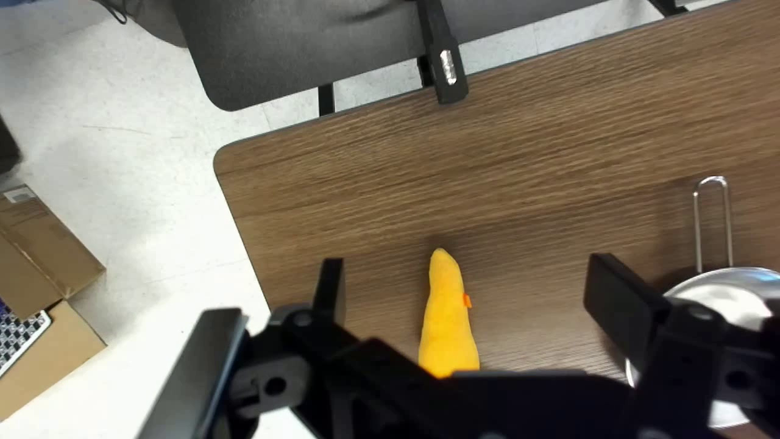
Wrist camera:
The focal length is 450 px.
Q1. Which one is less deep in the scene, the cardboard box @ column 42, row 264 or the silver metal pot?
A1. The silver metal pot.

